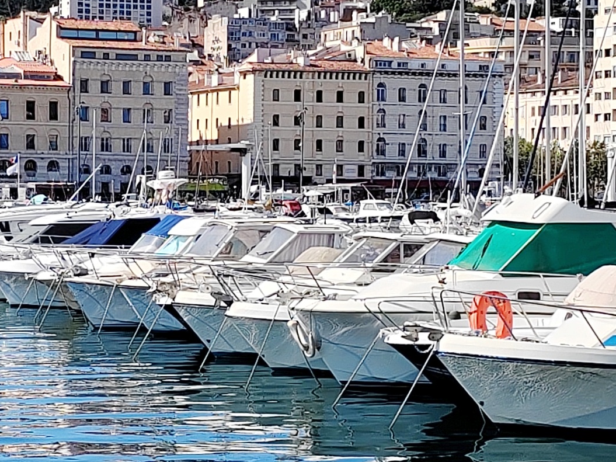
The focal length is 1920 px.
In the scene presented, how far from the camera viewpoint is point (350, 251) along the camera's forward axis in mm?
29965

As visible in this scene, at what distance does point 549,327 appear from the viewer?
21.5 m

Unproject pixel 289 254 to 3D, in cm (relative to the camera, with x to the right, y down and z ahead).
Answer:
(-30, 38, 3154)

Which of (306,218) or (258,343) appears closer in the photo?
(258,343)

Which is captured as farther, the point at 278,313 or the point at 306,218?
the point at 306,218

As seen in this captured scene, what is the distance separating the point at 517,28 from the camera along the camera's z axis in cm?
6304

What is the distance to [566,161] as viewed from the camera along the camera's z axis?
53.0 metres

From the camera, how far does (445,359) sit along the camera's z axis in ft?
65.6

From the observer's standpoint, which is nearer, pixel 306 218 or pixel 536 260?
pixel 536 260

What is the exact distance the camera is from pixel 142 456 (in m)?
18.5

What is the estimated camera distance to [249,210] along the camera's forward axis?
53380mm

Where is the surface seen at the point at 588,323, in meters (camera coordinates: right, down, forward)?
(2.80, 0.93, 19.58)

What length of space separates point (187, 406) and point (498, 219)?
5674 mm

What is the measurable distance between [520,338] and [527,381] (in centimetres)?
133

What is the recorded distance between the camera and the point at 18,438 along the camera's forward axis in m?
19.6

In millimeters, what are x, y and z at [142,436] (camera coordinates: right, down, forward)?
(-1725, 2140, 19953)

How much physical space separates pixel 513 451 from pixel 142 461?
3657mm

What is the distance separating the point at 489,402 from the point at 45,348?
11.9 meters

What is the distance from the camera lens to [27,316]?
36.6 m

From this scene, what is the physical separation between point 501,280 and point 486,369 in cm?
560

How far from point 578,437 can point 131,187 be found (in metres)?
59.6
